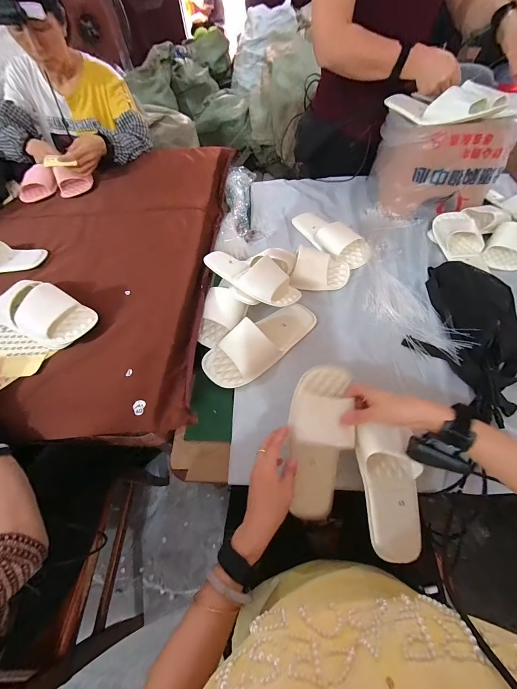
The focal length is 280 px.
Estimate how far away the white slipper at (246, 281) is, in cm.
63.2
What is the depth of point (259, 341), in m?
0.558
